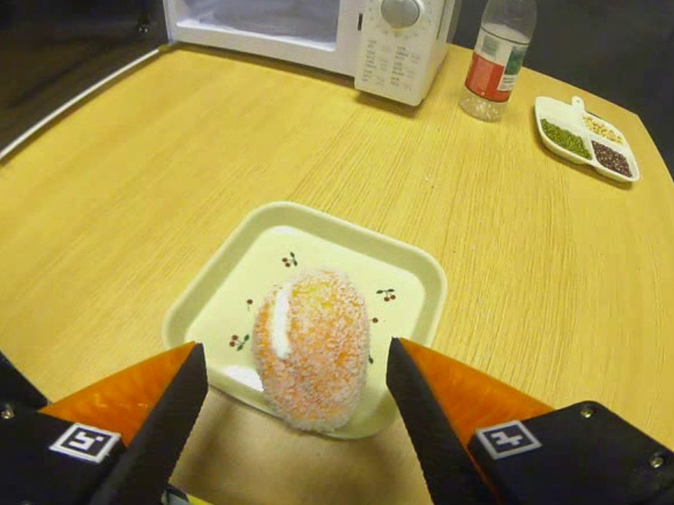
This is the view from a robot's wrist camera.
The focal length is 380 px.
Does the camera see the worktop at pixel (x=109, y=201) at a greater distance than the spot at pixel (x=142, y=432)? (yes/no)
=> Yes
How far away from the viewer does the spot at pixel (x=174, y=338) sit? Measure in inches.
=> 8.2 in
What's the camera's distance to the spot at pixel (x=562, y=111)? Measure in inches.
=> 16.6 in
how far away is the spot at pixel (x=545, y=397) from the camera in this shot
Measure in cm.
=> 21.2 cm
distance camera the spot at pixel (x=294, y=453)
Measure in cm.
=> 18.3 cm
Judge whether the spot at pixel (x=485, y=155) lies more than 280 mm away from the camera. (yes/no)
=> Yes
